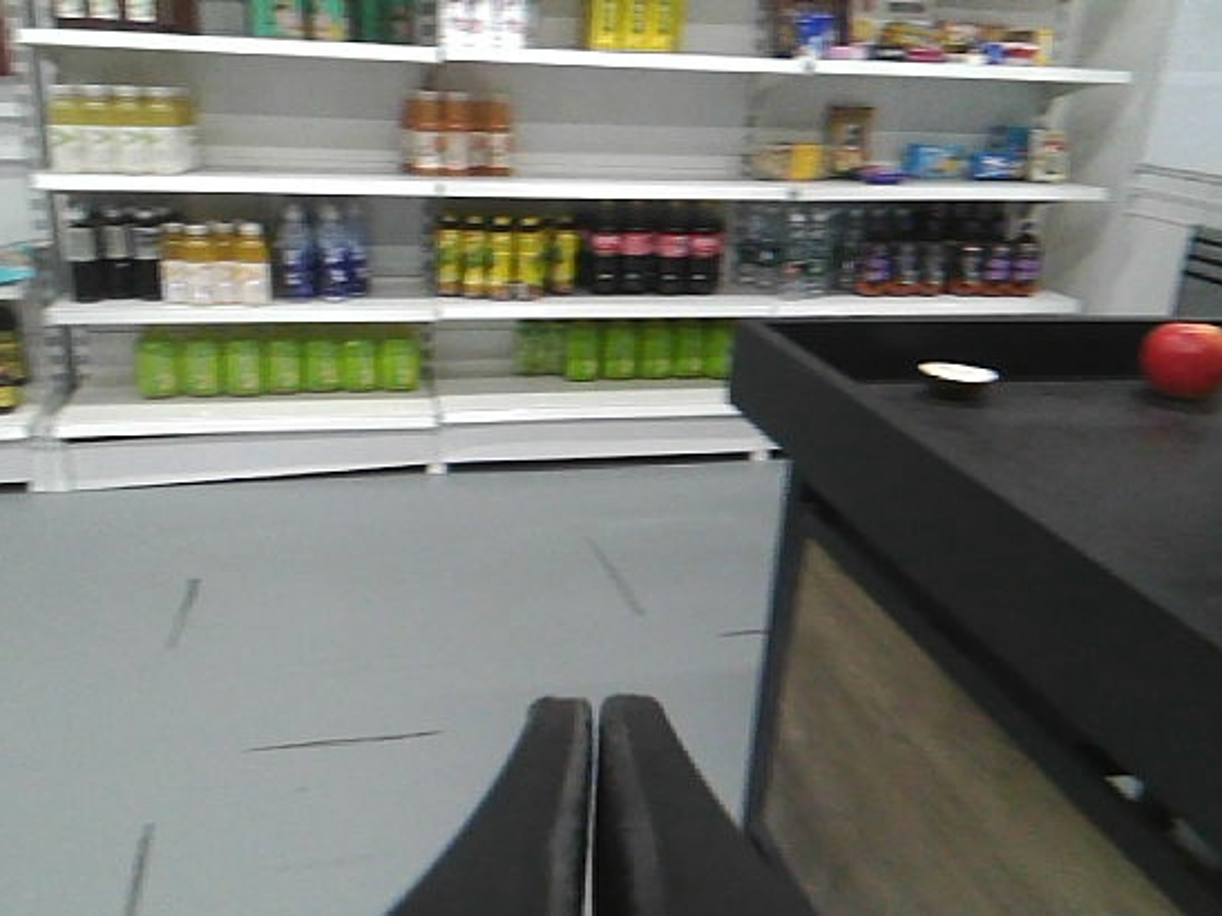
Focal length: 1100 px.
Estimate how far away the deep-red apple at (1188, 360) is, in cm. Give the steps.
True size ≈ 8.5 cm
Edge pixels: (1188, 322), (1188, 398)
Size in the image = 398 - 322 = 76 px
Depth = focal length × true size / size in the image = 1100 × 8.5 / 76 = 123.0 cm
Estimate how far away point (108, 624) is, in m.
2.045
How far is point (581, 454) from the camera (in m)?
2.893
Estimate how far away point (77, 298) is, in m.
2.631
